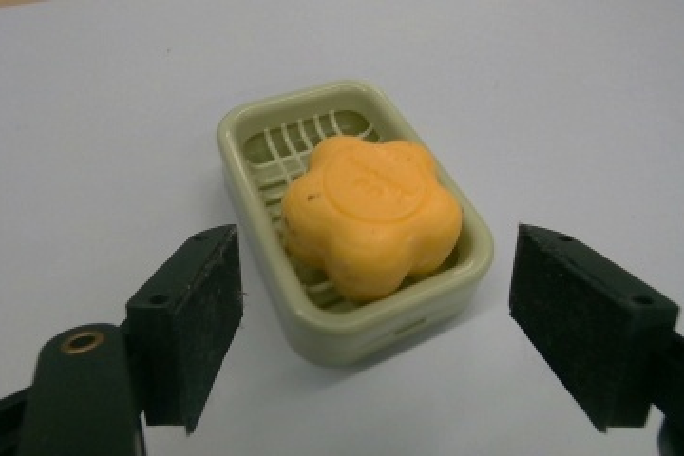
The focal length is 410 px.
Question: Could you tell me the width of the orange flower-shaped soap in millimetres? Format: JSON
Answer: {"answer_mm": 63}

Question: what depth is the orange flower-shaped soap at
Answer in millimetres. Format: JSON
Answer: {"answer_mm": 146}

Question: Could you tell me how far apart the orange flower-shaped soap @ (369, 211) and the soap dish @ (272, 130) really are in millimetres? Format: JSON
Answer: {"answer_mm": 83}

